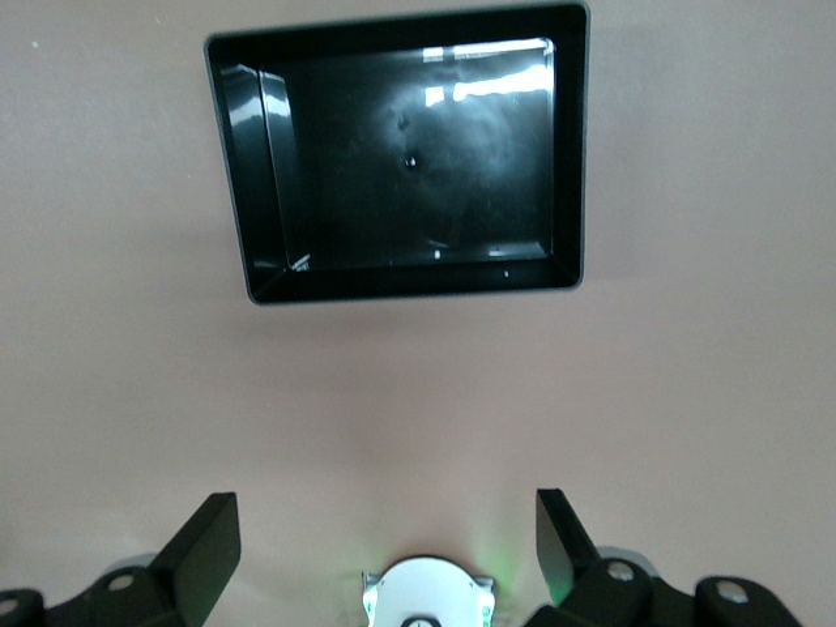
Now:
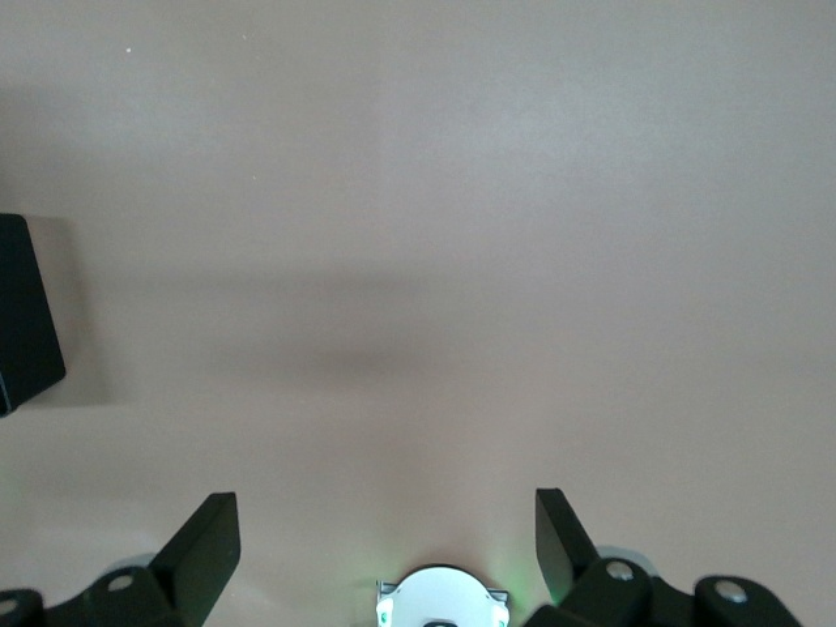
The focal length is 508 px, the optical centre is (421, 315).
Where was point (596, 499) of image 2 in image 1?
[577, 485]
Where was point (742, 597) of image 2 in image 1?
on the gripper
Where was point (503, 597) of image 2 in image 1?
[489, 582]
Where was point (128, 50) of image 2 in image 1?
[35, 44]
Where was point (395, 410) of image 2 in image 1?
[363, 408]
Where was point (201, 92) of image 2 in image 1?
[121, 86]
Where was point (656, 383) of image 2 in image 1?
[633, 366]
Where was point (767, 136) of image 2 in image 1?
[746, 92]
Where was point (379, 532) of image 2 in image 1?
[360, 526]
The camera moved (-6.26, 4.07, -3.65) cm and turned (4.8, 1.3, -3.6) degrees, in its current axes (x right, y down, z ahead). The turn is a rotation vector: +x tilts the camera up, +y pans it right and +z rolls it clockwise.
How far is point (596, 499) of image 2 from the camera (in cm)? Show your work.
In image 1: (577, 485)
Lens distortion: small
Without the rotation = (577, 485) rotated by (-4.8, -1.3, 3.6) degrees = (557, 542)
Parallax in y = 542 - 499 = 43 px
Pixels from centre = 542 - 315 = 227 px
Depth = (focal length * move down - pixels from centre * move ahead) / parallax = (508 * 4.07 - 227 * (-3.65)) / 43 = (2067.56 - (-828.55)) / 43 = 2896.11 / 43 = 67.4 cm
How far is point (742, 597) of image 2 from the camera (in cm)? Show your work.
In image 1: it moves with the camera, so can't triangulate
Depth ≈ 9.2 cm
